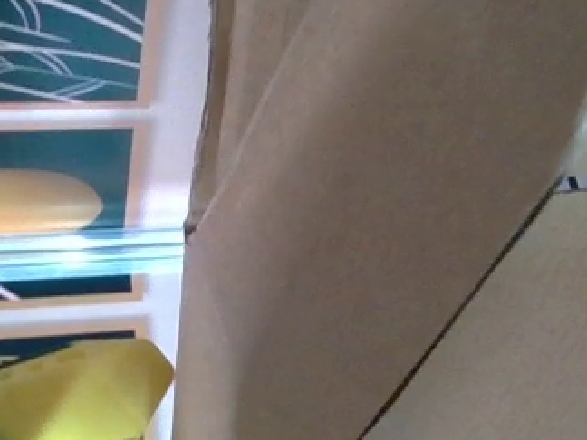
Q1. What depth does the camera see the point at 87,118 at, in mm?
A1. That's 593 mm.

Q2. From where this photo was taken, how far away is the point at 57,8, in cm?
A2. The point at 57,8 sits about 46.7 cm away.

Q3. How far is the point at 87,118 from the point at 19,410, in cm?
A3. Roughly 42.4 cm.

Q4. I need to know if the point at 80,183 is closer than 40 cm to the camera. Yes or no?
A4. no

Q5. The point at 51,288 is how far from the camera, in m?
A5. Somewhere near 0.796 m.

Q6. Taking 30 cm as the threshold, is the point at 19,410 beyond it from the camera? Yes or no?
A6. no

